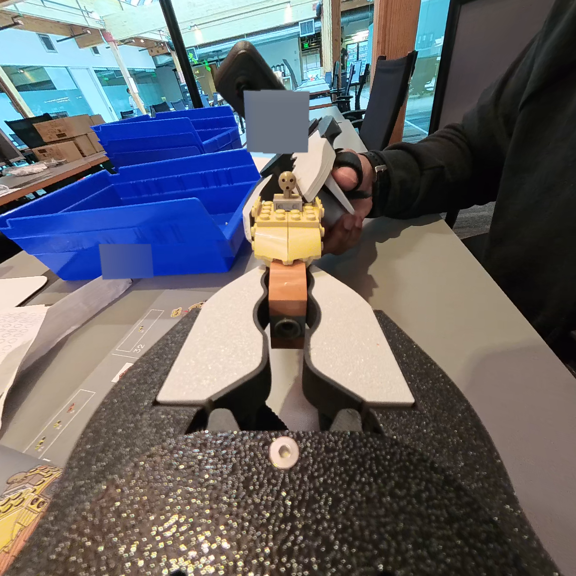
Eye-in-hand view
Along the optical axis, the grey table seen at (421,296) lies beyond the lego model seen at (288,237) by 12.0 cm.
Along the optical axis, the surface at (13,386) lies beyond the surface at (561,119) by 4.1 cm.
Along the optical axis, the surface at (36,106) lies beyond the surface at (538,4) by 406.0 cm.
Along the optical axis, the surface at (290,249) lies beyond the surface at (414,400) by 4.9 cm.
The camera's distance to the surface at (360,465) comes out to 4.7 cm.
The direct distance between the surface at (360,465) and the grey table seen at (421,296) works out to 22.2 cm.
